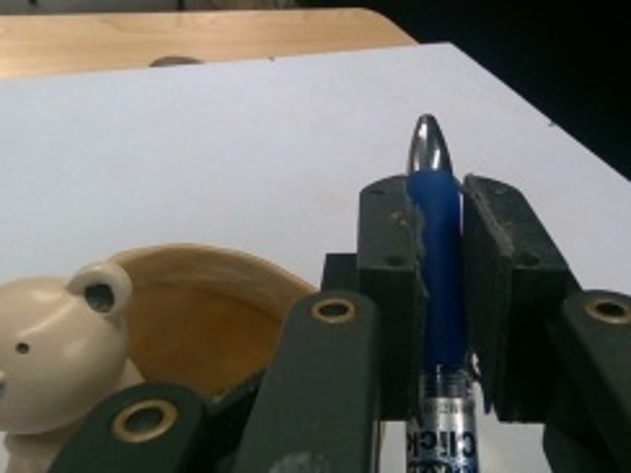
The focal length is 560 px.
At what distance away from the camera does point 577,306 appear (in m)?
0.068

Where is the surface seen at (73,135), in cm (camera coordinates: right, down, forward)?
(-11.5, -4.9, 28.3)

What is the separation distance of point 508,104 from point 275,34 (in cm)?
20.0

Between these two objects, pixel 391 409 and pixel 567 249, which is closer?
pixel 391 409

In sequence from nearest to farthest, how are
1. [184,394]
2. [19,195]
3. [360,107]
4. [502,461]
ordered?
1. [184,394]
2. [502,461]
3. [19,195]
4. [360,107]

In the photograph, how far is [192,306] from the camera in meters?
0.158

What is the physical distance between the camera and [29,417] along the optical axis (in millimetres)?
96

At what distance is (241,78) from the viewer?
361 mm

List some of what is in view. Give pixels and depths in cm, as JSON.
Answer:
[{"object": "blue click pen", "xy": [438, 295], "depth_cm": 9.1}, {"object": "tan bear-faced cup", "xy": [179, 321], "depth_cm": 16.1}]

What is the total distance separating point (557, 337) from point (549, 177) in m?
0.341

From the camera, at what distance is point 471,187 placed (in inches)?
3.66

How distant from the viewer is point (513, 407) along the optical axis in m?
0.079

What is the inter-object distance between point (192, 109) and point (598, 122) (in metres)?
0.924

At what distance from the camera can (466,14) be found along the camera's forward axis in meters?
1.163

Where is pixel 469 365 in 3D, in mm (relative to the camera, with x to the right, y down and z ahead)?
(24, 20, 84)

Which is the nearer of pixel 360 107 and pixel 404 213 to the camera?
pixel 404 213

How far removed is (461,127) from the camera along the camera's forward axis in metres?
0.394

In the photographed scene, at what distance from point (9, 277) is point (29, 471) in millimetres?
126
